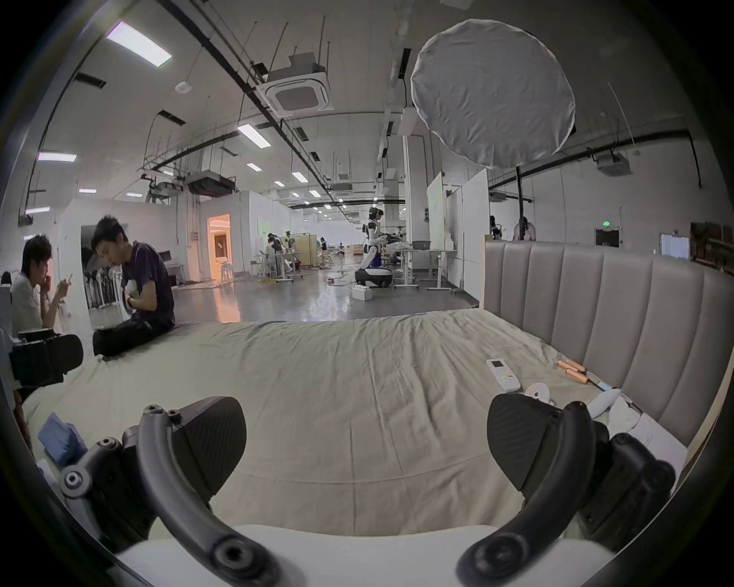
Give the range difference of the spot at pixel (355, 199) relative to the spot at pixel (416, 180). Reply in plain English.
About 170 cm.
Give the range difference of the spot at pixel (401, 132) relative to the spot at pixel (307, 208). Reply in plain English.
About -293 cm.
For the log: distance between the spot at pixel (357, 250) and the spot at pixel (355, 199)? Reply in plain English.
Approximately 194 cm.
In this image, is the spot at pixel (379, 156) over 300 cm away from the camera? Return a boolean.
true
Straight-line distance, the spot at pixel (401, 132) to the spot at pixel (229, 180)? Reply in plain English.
Just about 563 cm.
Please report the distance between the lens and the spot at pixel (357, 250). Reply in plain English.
670 cm or so.
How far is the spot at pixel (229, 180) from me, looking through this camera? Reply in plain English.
The depth is 567 cm.
